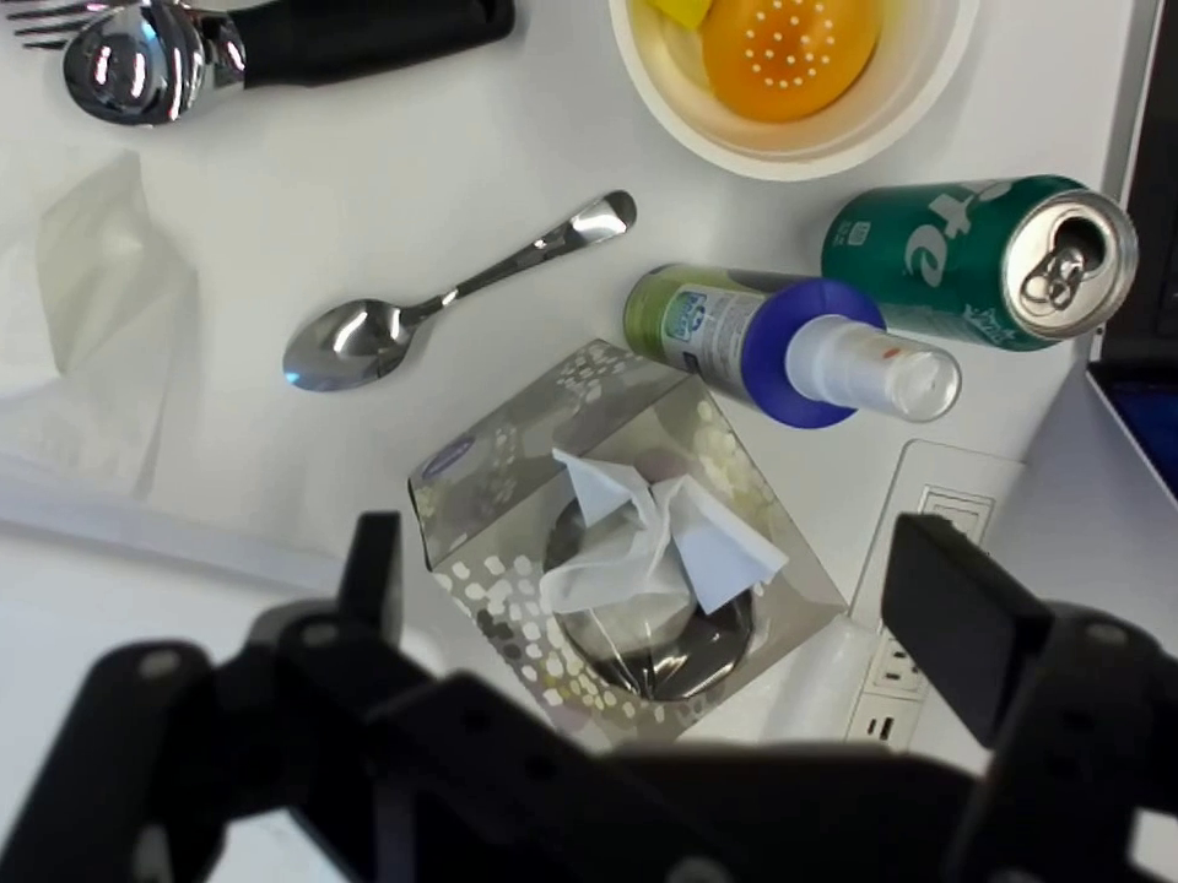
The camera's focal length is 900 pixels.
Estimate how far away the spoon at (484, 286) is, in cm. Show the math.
Actual size ≈ 17.7 cm
Opposite edges: (285, 375), (636, 219)
Size in the image = √((636 − 285)² + (375 − 219)²) = 384 px
Depth = focal length × actual size / size in the image = 900 × 17.7 / 384 = 41.5 cm
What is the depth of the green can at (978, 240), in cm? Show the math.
Actual size ≈ 6.2 cm
Opposite edges: (974, 183), (986, 343)
Size in the image = √((986 − 974)² + (343 − 183)²) = 160 px
Depth = focal length × actual size / size in the image = 900 × 6.2 / 160 = 34.9 cm
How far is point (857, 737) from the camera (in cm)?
50.9
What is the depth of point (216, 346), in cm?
40.7
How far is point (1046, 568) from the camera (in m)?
0.499
